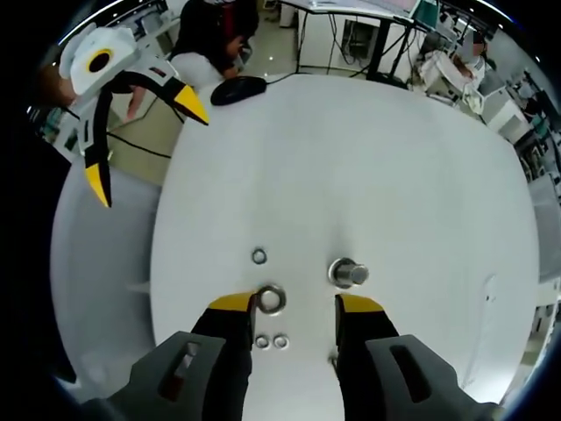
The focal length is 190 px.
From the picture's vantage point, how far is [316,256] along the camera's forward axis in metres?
0.209

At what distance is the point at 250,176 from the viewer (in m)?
0.242

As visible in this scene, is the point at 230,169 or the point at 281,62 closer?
the point at 230,169

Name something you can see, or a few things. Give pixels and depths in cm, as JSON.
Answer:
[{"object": "large washer", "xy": [271, 299], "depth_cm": 19.7}]

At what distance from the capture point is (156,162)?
115.5 centimetres

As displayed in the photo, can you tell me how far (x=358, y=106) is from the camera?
0.276 metres

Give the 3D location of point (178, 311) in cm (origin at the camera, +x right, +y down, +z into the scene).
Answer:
(-14.5, 12.9, 19.4)

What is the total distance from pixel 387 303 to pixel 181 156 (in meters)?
0.367

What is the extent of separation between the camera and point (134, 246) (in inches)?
8.51

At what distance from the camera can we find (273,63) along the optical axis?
4.322ft

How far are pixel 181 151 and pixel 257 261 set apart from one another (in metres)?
0.223

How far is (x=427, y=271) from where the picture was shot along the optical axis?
194mm

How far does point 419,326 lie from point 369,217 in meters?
0.174

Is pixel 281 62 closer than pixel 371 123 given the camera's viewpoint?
No

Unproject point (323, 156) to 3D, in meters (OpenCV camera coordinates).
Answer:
(0.051, -0.081, 0.247)

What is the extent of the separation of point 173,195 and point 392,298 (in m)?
0.332

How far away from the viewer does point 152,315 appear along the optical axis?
191 millimetres
